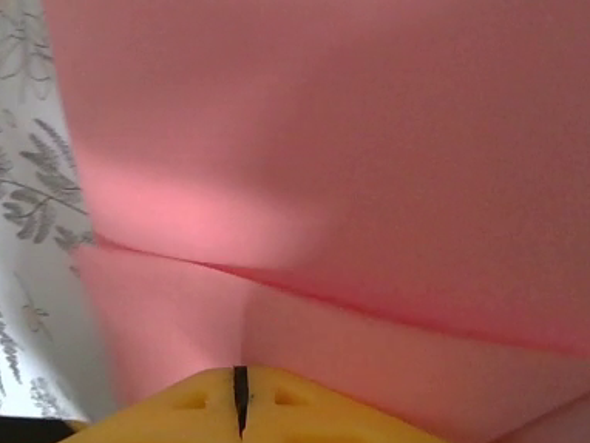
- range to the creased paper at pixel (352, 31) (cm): 7.2
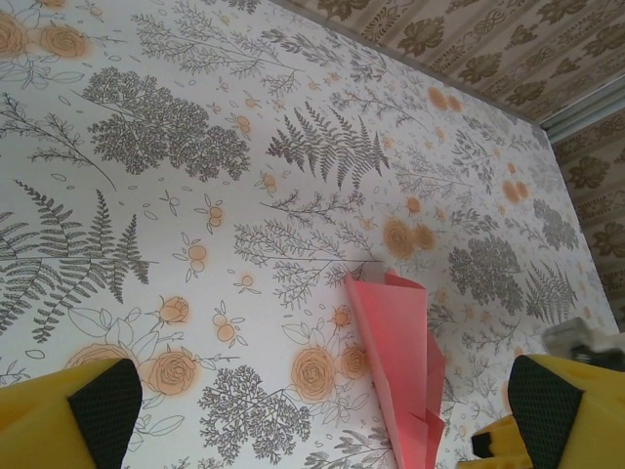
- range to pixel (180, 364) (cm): 24.7
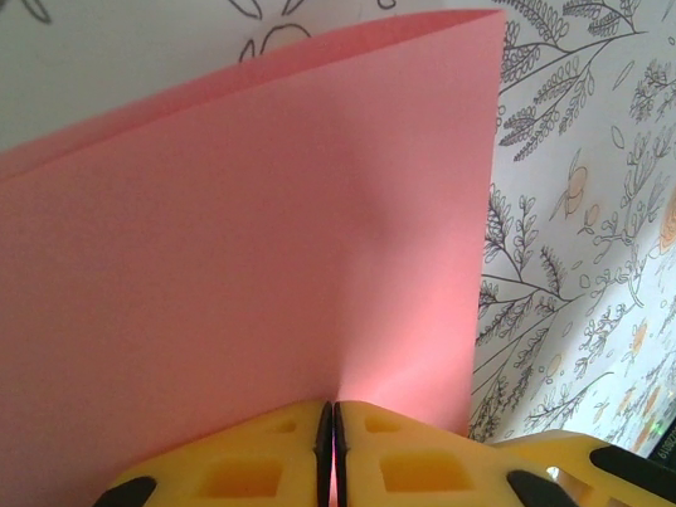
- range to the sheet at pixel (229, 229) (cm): 6.3
